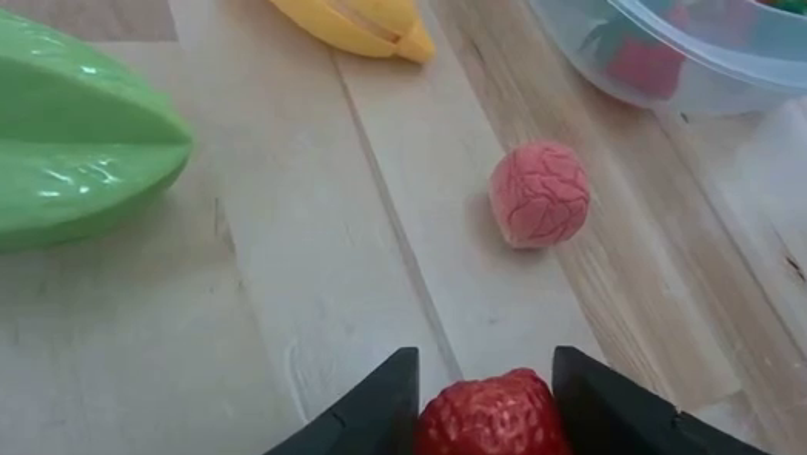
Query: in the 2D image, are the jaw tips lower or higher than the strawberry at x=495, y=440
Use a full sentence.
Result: In the 2D image, the jaw tips appear higher than the strawberry at x=495, y=440.
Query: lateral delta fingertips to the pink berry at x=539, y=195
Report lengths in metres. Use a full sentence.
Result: The off-center distance of the pink berry at x=539, y=195 from the gripper centerline is 0.015 metres right.
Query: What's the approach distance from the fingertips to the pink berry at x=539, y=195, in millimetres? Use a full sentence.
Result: Depth-wise, along the approach, the pink berry at x=539, y=195 lies in front of the fingers by 33 millimetres.
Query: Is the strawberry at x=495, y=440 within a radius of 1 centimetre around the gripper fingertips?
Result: no
